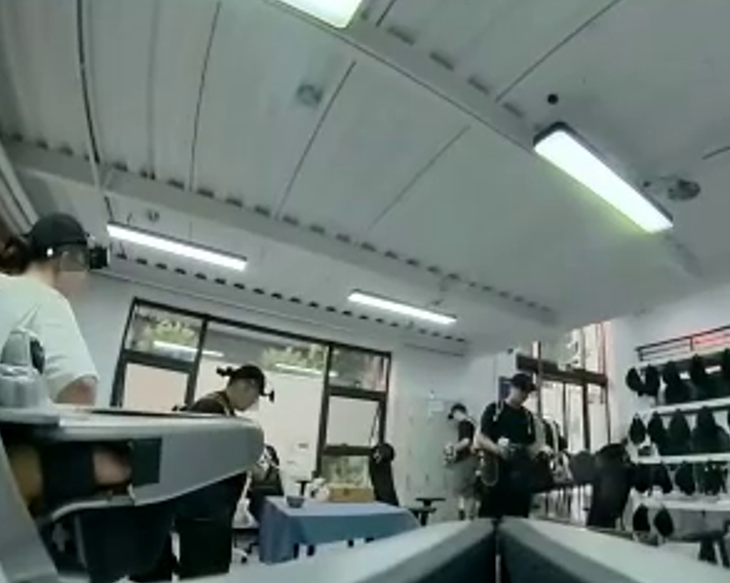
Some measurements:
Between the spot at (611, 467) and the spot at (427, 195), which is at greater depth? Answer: the spot at (427, 195)
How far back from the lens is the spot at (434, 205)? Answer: around 2.88 meters
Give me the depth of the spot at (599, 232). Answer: around 2.73 meters
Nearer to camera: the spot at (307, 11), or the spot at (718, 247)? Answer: the spot at (307, 11)
